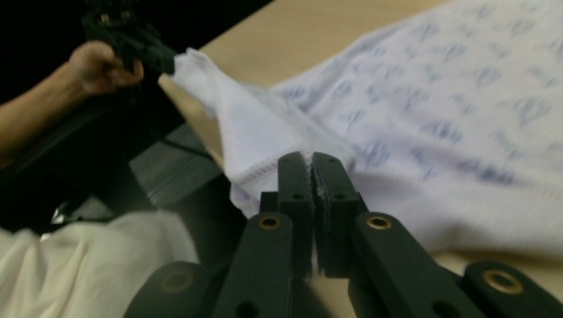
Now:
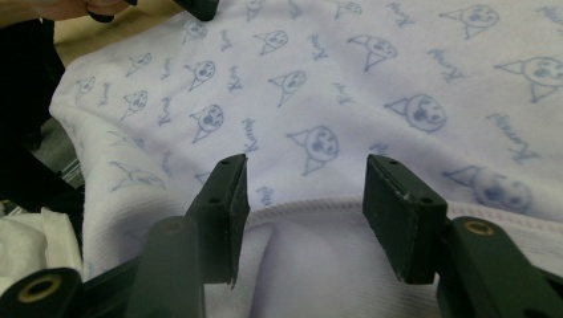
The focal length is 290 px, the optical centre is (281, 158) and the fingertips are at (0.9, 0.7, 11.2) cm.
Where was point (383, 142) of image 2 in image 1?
[419, 148]
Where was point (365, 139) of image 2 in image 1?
[407, 147]
